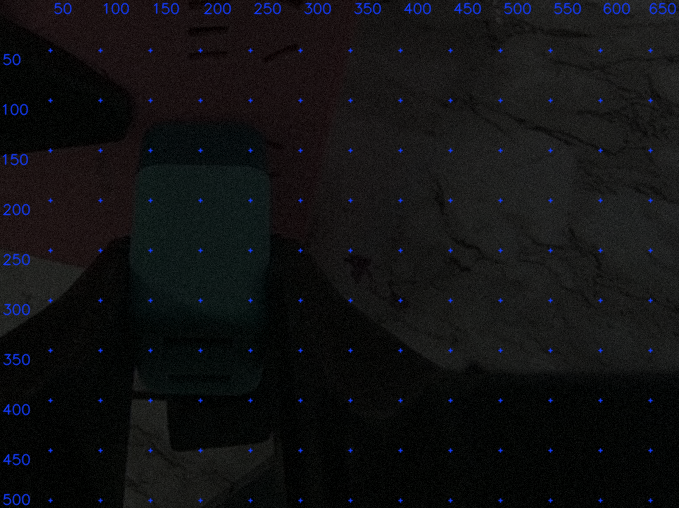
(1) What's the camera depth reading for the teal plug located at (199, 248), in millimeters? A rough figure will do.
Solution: 124 millimetres.
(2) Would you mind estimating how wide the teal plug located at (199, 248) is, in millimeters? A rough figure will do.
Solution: 25 millimetres.
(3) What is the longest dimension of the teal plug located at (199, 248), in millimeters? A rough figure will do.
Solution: 54 millimetres.
